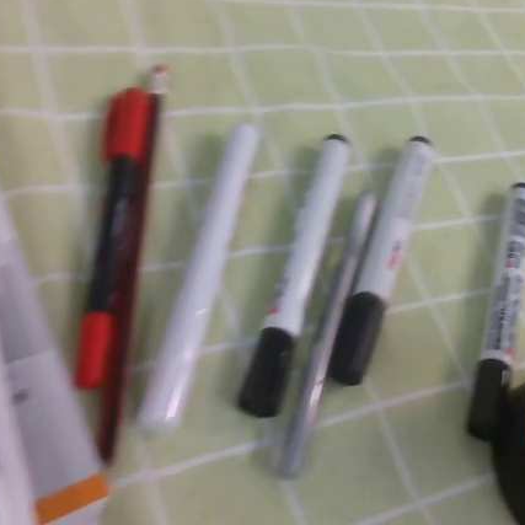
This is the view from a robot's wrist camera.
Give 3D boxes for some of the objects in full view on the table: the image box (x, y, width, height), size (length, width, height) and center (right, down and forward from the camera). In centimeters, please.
- white pen: [237, 134, 113, 283]; [14.3, 1.7, 1.5]; [1.5, 0.1, 31.6] cm
- white pen: [330, 136, 105, 249]; [14.1, 1.7, 1.6]; [5.4, -0.5, 33.4] cm

